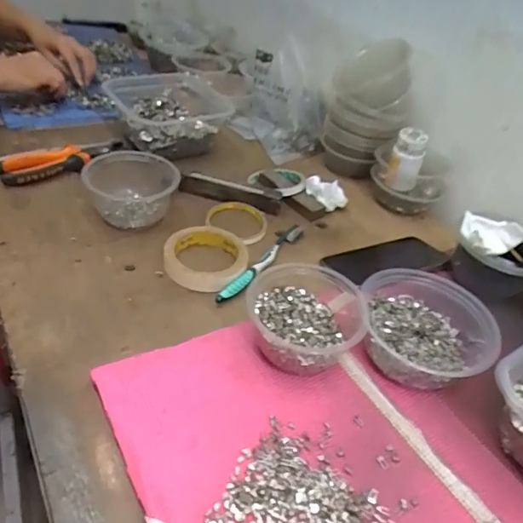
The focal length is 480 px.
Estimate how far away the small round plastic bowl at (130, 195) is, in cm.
62.5
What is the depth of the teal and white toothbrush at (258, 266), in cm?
59.1
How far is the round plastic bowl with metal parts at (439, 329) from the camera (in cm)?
48.6
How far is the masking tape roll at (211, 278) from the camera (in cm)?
57.6
